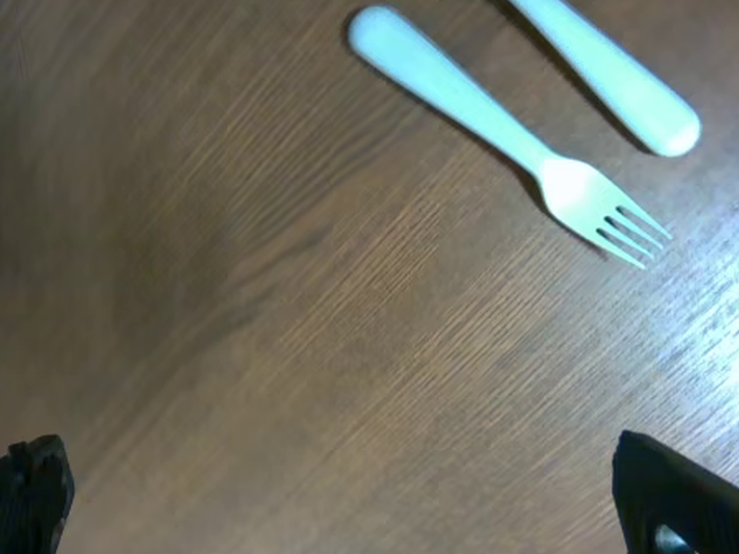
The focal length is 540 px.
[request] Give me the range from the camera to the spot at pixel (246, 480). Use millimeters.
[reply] Approximately 267mm
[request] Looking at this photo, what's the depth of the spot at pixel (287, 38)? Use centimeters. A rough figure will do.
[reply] Approximately 24cm
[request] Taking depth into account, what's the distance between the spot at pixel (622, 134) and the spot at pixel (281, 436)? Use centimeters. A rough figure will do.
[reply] Approximately 21cm
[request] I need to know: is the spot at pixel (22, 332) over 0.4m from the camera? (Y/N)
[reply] N
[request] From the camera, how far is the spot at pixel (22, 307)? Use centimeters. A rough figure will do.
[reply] Approximately 26cm
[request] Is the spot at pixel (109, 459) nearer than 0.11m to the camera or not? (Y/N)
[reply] N
